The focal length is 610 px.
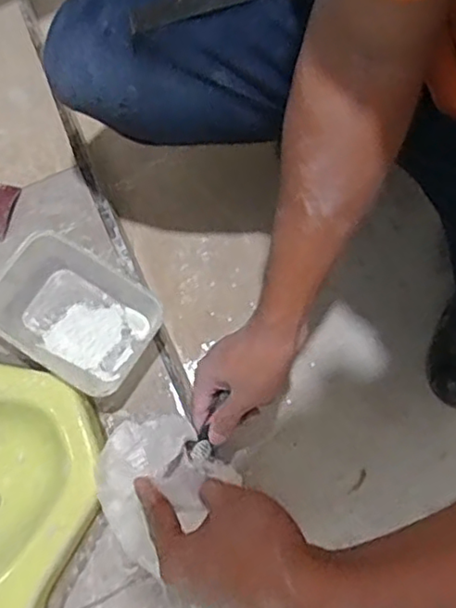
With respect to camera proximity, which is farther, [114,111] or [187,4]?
[114,111]

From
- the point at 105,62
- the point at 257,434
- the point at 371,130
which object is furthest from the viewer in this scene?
the point at 257,434

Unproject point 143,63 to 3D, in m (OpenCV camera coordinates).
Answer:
(-0.072, -0.204, 0.502)

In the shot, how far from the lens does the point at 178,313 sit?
2.496 ft

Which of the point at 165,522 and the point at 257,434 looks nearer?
the point at 165,522

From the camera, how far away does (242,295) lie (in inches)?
30.35

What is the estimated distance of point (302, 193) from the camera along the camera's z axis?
0.47 metres

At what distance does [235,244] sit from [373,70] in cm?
38.8

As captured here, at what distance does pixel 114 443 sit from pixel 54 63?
0.36 m

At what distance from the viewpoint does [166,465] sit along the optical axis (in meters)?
0.55

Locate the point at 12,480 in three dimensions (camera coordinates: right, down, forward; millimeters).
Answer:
(-224, 181, 651)

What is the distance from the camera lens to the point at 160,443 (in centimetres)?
56.1

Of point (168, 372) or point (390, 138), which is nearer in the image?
point (390, 138)

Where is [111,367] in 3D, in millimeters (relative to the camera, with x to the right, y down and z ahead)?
(-127, 67, 674)

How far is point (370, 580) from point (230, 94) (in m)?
0.37

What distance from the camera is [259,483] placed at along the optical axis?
0.72 m

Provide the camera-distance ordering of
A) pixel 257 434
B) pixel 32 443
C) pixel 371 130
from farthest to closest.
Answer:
pixel 257 434
pixel 32 443
pixel 371 130

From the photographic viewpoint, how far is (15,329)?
2.226 feet

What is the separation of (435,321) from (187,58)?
453mm

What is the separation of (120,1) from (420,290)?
1.627 ft

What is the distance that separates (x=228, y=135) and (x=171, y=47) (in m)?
0.11

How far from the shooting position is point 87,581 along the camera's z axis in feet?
2.06

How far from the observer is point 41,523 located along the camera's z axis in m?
0.60
